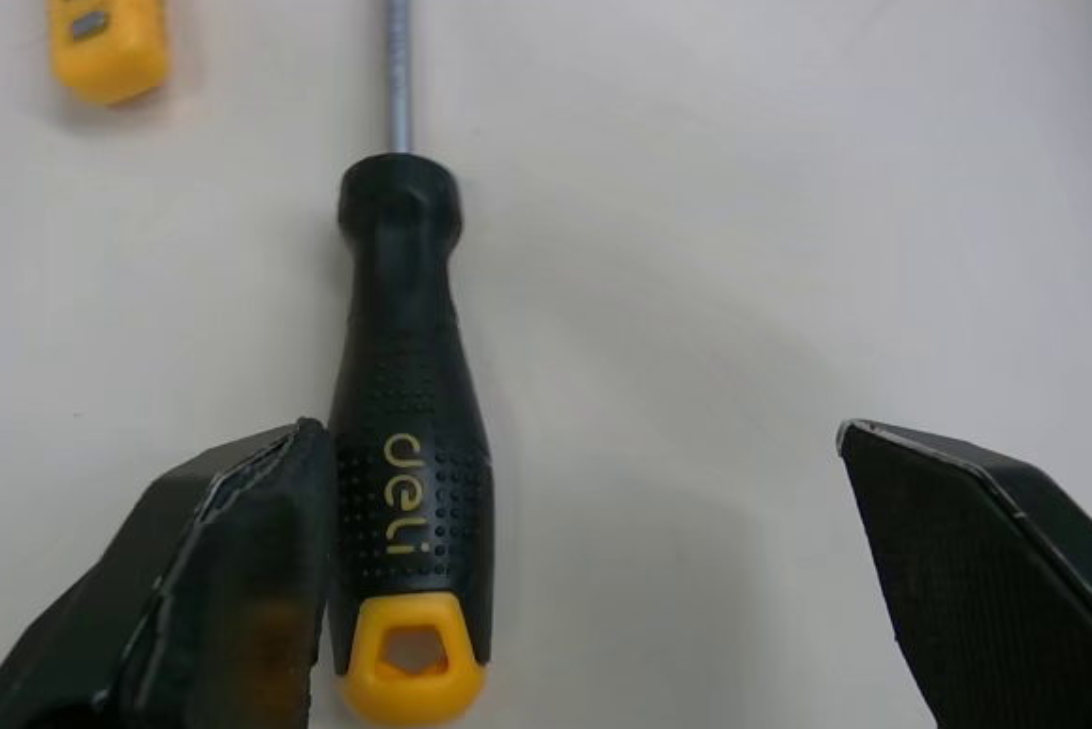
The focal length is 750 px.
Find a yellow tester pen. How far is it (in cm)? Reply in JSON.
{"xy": [106, 8], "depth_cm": 13.4}
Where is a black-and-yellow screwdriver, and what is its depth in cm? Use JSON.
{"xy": [415, 469], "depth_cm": 10.7}
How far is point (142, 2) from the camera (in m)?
0.14
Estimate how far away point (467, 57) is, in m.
0.14
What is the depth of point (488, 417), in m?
0.12
